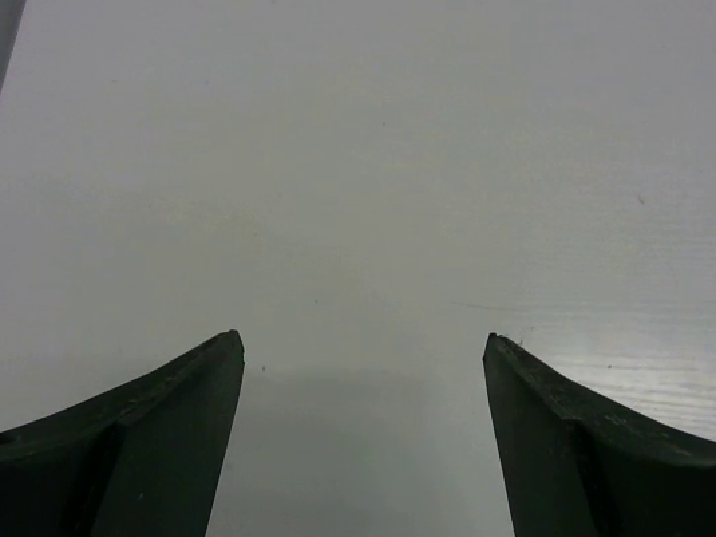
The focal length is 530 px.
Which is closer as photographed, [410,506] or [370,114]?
[410,506]

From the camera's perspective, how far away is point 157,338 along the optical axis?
0.878ft

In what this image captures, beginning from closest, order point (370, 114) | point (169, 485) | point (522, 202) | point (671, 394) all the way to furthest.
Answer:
point (169, 485) → point (671, 394) → point (522, 202) → point (370, 114)

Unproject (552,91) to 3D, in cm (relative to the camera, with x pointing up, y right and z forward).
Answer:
(9.3, 10.2, 27.0)

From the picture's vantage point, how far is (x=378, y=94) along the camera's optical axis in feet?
0.936

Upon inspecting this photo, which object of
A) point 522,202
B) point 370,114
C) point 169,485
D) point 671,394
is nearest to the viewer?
point 169,485

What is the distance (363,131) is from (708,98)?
0.581ft

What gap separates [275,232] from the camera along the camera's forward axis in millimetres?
273

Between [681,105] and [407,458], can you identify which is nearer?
[407,458]

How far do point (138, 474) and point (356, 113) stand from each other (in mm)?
231

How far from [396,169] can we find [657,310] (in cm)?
14.3

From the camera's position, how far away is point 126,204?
29.1cm

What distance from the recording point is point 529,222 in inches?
10.00

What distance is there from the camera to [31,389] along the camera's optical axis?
27.1cm

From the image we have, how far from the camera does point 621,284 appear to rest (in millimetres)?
240

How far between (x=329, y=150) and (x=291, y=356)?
110 millimetres

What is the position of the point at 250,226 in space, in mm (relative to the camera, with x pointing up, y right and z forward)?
(21, -55, 276)

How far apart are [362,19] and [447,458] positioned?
0.240 meters

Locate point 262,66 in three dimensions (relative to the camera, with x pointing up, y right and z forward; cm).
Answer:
(11.4, -5.3, 30.1)

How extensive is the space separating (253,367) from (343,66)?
17.0 centimetres

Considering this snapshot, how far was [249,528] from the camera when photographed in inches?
9.33

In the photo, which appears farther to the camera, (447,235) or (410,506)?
(447,235)

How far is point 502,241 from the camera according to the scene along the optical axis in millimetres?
254
